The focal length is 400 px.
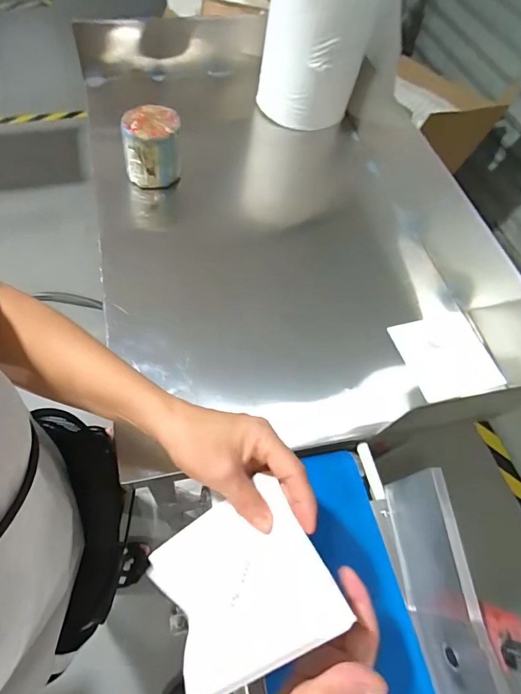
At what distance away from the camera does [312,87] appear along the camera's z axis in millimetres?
726

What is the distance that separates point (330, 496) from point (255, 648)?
9.21 inches

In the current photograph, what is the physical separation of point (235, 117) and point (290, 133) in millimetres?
167

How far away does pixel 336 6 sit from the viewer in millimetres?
613

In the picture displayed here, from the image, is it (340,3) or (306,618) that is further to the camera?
(340,3)

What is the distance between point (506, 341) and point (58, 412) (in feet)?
1.91

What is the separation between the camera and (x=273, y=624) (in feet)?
0.90

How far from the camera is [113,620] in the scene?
3.434 feet

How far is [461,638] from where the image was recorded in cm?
36.8

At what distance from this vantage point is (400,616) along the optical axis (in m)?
0.42

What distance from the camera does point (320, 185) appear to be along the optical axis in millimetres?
862

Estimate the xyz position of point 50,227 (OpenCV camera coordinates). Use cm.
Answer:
(-86.9, -48.6, 154.0)

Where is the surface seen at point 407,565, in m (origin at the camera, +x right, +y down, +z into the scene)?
(0.146, 0.226, 0.427)

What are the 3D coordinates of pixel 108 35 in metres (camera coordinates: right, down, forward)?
(-0.280, -0.564, 0.703)

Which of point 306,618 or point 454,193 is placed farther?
point 454,193

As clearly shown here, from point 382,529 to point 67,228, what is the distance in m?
1.57

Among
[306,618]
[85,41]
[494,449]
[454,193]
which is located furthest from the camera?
[494,449]

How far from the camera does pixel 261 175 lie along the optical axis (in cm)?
85.5

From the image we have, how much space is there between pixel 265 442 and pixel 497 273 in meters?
0.43

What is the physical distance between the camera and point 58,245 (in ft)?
4.97

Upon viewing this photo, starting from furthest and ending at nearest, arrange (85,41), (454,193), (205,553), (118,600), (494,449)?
(494,449)
(118,600)
(85,41)
(454,193)
(205,553)

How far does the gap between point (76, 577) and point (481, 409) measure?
1.626 feet

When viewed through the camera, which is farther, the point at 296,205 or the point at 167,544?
the point at 296,205
